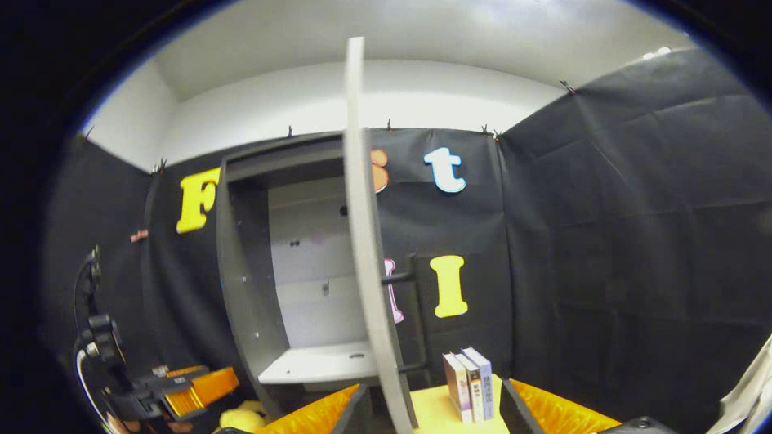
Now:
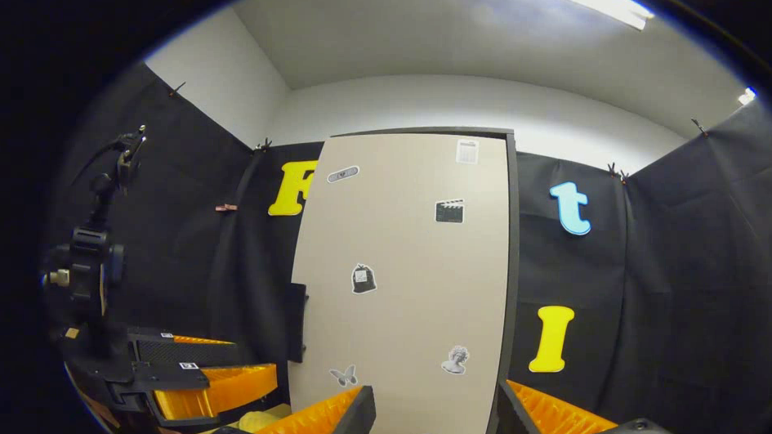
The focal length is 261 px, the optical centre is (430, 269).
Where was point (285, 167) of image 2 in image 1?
[183, 183]
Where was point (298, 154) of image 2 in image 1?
[193, 168]
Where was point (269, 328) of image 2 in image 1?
[208, 336]
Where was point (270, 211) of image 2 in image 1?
[179, 228]
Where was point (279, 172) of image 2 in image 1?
[179, 189]
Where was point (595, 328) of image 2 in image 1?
[488, 269]
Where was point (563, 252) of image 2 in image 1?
[443, 209]
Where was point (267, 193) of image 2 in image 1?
[172, 212]
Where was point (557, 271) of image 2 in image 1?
[442, 228]
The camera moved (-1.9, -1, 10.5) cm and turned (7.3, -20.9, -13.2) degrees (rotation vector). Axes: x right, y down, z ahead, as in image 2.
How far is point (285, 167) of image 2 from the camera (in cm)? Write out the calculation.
Same point in image 1: (183, 183)
Lens distortion: too large to triangulate
Estimated depth ≈ 106.1 cm
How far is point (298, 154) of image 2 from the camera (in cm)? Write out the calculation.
Same point in image 1: (193, 168)
Lens distortion: too large to triangulate
Estimated depth ≈ 108.0 cm
